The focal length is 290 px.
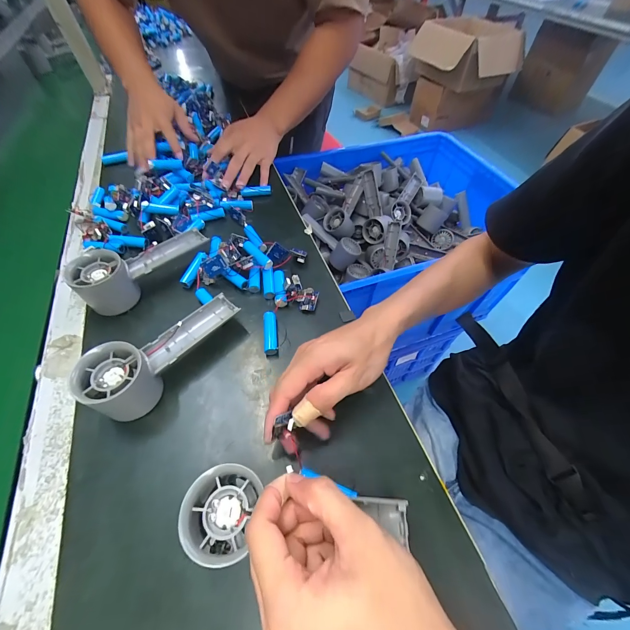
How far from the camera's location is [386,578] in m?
0.145

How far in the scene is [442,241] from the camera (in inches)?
28.81

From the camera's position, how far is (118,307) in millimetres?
352

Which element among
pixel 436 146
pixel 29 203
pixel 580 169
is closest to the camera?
pixel 580 169

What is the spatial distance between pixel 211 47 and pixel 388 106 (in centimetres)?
217.5

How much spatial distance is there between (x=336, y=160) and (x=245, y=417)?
725 mm

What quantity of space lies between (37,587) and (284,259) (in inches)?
14.51

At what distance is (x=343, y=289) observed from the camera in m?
0.517

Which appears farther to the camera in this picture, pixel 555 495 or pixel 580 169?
pixel 555 495

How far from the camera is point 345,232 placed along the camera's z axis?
2.169ft

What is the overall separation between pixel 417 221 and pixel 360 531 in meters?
0.720

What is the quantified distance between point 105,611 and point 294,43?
0.846 m

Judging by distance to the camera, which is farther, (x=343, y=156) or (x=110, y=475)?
(x=343, y=156)

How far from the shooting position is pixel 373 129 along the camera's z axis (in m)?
2.053

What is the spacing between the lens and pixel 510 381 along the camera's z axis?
0.378 meters

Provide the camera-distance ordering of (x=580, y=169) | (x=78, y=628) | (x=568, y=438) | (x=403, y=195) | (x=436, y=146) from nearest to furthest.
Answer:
(x=78, y=628), (x=580, y=169), (x=568, y=438), (x=403, y=195), (x=436, y=146)

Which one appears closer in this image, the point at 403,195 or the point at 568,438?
the point at 568,438

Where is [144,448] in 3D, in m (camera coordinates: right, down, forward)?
(-0.161, 0.126, 0.276)

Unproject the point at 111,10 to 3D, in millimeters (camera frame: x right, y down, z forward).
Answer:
(-350, -523, 504)

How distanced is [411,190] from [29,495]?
816mm

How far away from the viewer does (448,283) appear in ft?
1.104

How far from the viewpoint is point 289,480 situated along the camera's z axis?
7.59 inches

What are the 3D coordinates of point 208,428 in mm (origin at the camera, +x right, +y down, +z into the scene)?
(-106, 112, 290)
